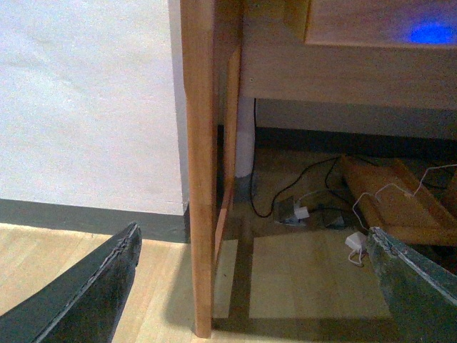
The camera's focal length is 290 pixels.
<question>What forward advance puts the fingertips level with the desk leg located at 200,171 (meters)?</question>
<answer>That'd be 0.276 m.</answer>
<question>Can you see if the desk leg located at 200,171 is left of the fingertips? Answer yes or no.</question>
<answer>Yes.</answer>
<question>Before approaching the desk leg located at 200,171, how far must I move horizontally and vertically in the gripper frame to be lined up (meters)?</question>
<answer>Move the gripper 0.048 m left and 0.128 m down.</answer>
